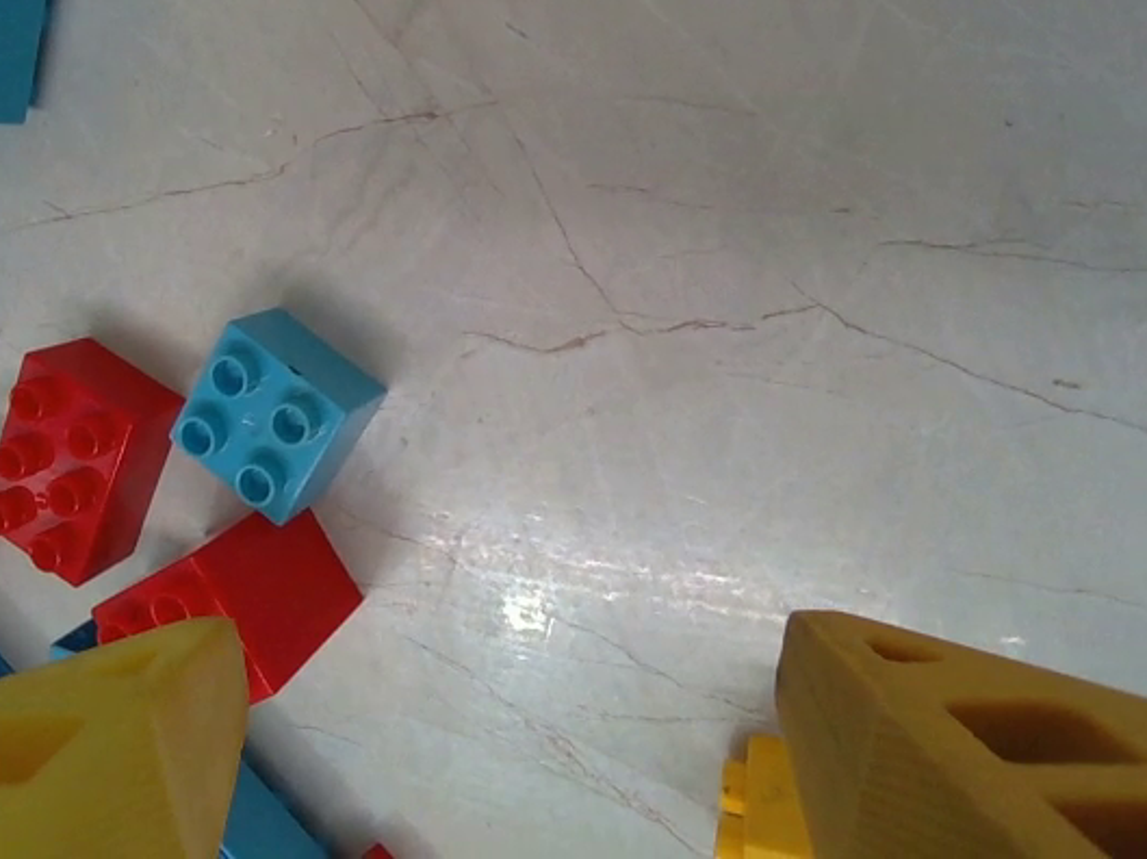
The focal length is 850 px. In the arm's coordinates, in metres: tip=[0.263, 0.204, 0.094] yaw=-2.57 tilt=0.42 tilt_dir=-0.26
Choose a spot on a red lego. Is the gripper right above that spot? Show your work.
Red lego: pixel (76, 458)
Going straight down, the gripper lands at: (626, 455)
Offset right in the image ≈ -0.116 m
Offset up in the image ≈ -0.004 m
Image right, in the arm's axes = (cos(yaw), sin(yaw)) = (cos(-2.57), sin(-2.57)) = (-0.841, -0.541)
Image up, in the arm's axes = (-sin(yaw), cos(yaw)) = (0.541, -0.841)
Move = offset right × image right + offset up × image up = -0.116 × (-0.841, -0.541) + (-0.004) × (0.541, -0.841) = (0.095, 0.066) m
New position = tip + move = (0.263, 0.204) + (0.095, 0.066) = (0.358, 0.270) m
Distance to move = √(0.095² + 0.066²) = 0.116 m
Lined up (within 0.02 m)? 0.116 ≥ 0.02, so no
